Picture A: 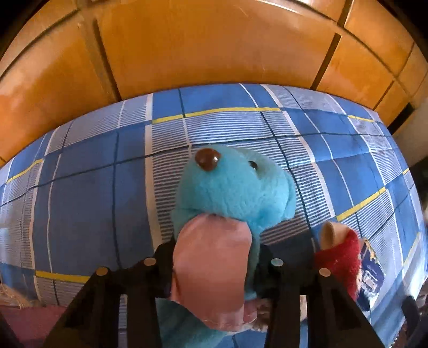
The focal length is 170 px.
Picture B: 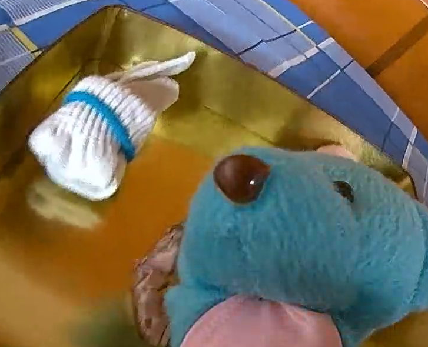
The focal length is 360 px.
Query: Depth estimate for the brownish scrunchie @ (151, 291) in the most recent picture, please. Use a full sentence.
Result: Judging by eye, the brownish scrunchie @ (151, 291) in the most recent picture is 16.6cm from the camera.
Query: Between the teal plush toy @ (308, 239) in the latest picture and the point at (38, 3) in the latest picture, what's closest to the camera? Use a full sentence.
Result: Weighing the teal plush toy @ (308, 239) in the latest picture against the point at (38, 3) in the latest picture for camera distance, the nearer is the teal plush toy @ (308, 239) in the latest picture.
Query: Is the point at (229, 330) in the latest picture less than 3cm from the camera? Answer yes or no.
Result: No.
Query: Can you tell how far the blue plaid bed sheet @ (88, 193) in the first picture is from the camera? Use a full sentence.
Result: From the lens, the blue plaid bed sheet @ (88, 193) in the first picture is about 12.9cm away.
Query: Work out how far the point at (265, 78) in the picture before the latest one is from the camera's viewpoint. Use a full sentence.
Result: The depth of the point at (265, 78) in the picture before the latest one is 22.5cm.
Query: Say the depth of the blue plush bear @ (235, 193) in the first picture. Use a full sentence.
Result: The blue plush bear @ (235, 193) in the first picture sits 7.9cm from the camera.
